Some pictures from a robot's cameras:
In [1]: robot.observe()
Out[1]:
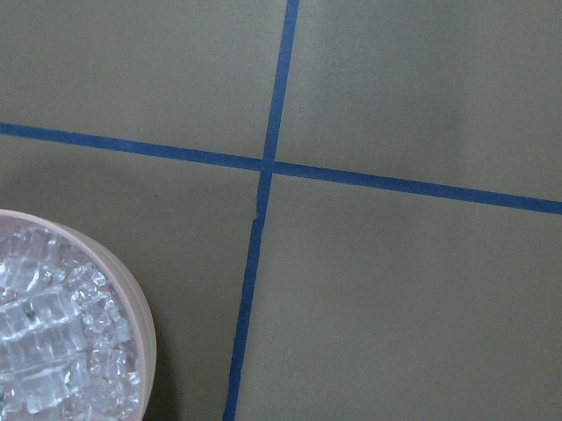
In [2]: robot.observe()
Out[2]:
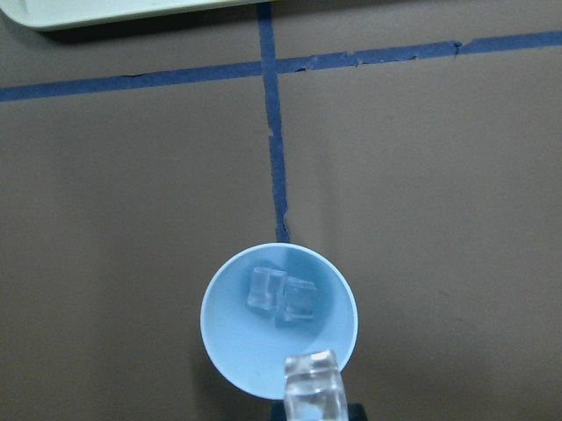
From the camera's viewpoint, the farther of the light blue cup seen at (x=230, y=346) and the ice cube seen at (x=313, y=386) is the light blue cup.
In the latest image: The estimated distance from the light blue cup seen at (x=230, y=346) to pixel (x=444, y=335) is 14.9 cm.
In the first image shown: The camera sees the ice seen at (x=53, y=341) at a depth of 28.7 cm.
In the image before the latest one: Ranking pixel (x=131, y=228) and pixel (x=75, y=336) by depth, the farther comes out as pixel (x=131, y=228).
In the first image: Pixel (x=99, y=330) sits 28.8 cm from the camera.
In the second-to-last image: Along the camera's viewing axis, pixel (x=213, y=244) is 33.9 cm out.
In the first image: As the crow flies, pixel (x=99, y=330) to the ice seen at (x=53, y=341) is 3.3 cm.
